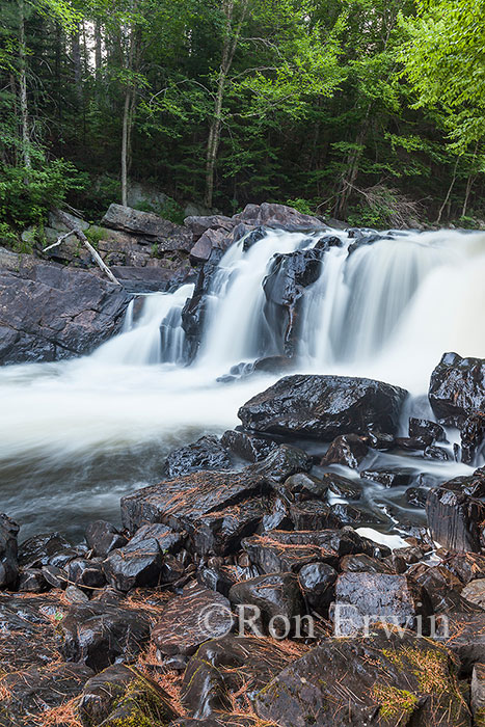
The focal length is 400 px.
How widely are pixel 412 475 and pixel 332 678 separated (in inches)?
139

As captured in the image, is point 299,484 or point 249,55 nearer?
point 299,484

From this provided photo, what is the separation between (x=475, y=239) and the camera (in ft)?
37.3

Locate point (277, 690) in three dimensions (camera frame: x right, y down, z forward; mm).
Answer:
(144, 1333, 1627)

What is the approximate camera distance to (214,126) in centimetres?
1845

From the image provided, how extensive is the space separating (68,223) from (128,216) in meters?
2.34

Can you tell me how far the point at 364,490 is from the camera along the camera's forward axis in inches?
177

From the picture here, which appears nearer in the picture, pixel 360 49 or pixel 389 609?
pixel 389 609

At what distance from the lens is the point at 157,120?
19.0 m

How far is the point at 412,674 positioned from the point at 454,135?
14.3 meters

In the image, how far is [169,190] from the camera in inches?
808

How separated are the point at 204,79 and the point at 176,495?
21.8 meters

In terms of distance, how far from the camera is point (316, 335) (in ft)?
30.3

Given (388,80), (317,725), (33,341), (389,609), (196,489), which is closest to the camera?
(317,725)

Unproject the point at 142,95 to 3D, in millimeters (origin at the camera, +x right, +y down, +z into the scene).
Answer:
(-4572, -12312, 18281)

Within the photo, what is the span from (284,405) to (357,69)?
1659 cm

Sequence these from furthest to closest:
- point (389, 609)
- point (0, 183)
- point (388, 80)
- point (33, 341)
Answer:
point (388, 80) > point (0, 183) > point (33, 341) > point (389, 609)

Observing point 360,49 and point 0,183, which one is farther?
point 360,49

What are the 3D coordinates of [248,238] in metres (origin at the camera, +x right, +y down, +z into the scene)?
(0.19, -3.91, 12.46)

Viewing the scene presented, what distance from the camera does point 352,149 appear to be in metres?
19.2

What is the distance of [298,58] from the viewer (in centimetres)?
1518

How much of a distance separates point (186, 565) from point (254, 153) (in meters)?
19.7

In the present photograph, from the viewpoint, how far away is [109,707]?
162cm
